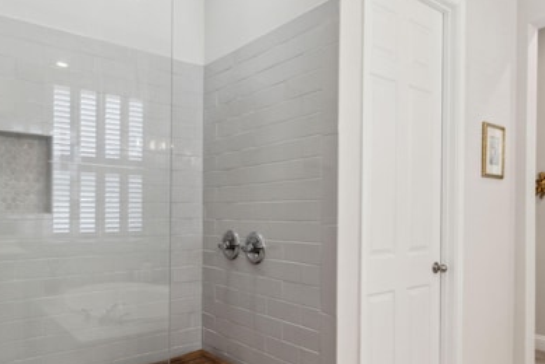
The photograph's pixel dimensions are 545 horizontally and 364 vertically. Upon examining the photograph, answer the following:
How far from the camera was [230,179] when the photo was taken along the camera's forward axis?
231cm

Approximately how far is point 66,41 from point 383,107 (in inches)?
54.1

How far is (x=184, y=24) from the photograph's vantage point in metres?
2.51

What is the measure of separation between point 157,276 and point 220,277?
66cm

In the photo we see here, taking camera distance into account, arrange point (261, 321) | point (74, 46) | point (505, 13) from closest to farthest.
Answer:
point (74, 46)
point (261, 321)
point (505, 13)

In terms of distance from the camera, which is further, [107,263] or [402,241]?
[402,241]

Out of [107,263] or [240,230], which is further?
[240,230]

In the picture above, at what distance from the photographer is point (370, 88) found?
2.02 metres

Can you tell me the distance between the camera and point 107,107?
64.1 inches

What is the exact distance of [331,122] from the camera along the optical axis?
71.1 inches

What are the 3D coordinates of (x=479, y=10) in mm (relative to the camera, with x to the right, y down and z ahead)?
(1177, -967, 2671)

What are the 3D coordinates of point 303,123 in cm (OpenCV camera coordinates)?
(13, -24, 193)

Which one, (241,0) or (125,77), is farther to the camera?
(241,0)

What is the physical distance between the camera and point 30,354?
141cm

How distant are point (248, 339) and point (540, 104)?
3.33 m

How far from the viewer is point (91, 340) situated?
156 cm

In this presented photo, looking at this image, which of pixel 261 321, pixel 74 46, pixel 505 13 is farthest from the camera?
pixel 505 13

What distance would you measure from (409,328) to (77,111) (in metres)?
1.82

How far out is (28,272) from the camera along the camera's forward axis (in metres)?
1.42

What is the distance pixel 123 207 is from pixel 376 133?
1172mm

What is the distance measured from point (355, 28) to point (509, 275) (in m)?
1.91

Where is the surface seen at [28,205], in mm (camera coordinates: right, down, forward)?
(-822, 80, 1427)

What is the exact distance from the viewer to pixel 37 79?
4.88 feet
